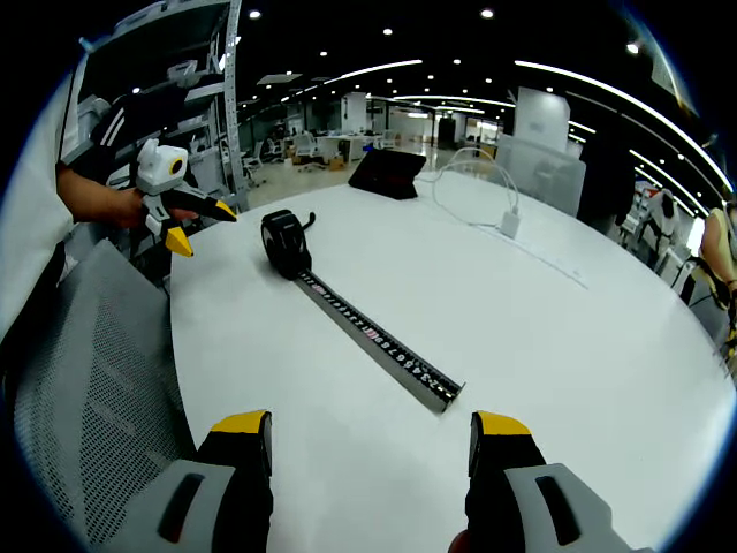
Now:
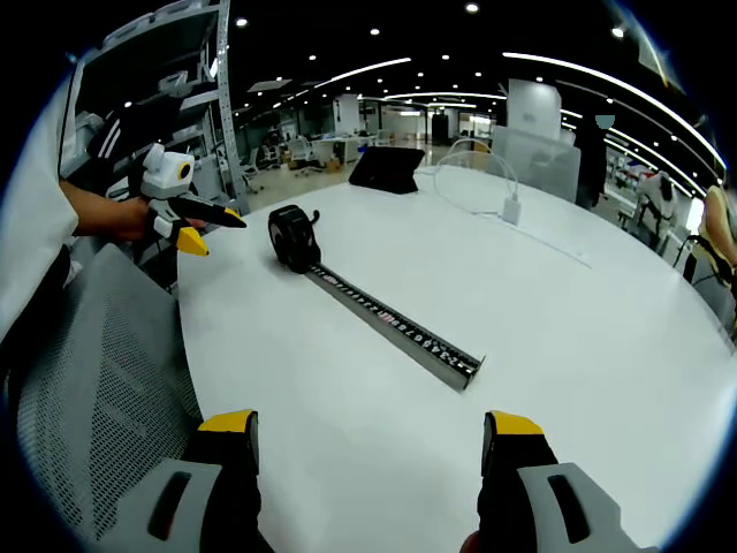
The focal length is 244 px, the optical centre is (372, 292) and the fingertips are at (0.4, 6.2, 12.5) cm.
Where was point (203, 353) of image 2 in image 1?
[192, 355]
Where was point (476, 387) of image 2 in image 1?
[454, 411]
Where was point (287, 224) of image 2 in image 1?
[278, 229]
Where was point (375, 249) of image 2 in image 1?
[367, 258]
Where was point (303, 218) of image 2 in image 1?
[295, 224]
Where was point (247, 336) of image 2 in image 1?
[233, 340]
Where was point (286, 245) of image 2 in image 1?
[276, 251]
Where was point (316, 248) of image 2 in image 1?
[306, 254]
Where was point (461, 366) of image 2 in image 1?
[441, 389]
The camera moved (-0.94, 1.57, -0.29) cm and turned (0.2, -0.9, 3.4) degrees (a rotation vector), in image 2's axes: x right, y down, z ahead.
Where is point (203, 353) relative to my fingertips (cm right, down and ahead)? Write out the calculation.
In image 1: (192, 355)
Lens distortion: too large to triangulate
Depth by eye ≈ 22.0 cm
Right of the camera ≈ -18.9 cm
Down from the camera ≈ 6.8 cm
Offset = (right, down, depth) - fingertips = (-18.9, 6.8, 22.0) - (0.4, 6.2, 12.5) = (-19.3, 0.6, 9.5) cm
Between the fingers? no
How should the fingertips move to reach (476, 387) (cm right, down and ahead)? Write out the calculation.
In image 1: (454, 411)
Lens distortion: too large to triangulate
Depth by eye ≈ 18.3 cm
Right of the camera ≈ 8.8 cm
Down from the camera ≈ 8.1 cm
Offset = (right, down, depth) - fingertips = (8.8, 8.1, 18.3) - (0.4, 6.2, 12.5) = (8.4, 1.9, 5.8) cm
Between the fingers? no
